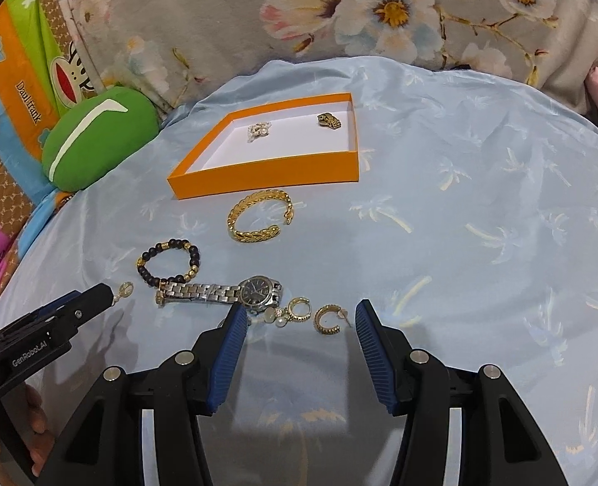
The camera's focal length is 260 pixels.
distance from camera to the surface at (149, 343)	15.0cm
the surface at (470, 340) vs the surface at (310, 46) nearer	The surface at (470, 340)
distance between the surface at (149, 343) and the surface at (385, 241)	18.3cm
closer to camera (the surface at (385, 241) vs the surface at (373, 57))	The surface at (385, 241)
the surface at (426, 83) z distance from camera	33.3cm
line length the surface at (426, 83) to the surface at (470, 340)	40.7cm
